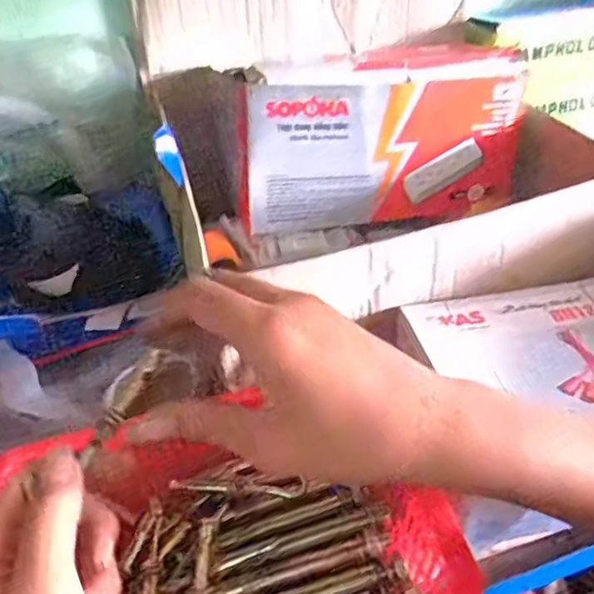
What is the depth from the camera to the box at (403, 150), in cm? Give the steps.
Edges: (247, 147), (520, 120)
Real size across the view ≈ 24.4 cm
Size in the image = √((520 − 247)² + (147 − 120)²) = 274 px
Focal length ≈ 630 px
Depth = focal length × real size / size in the image = 630 × 24.4 / 274 = 56.1 cm
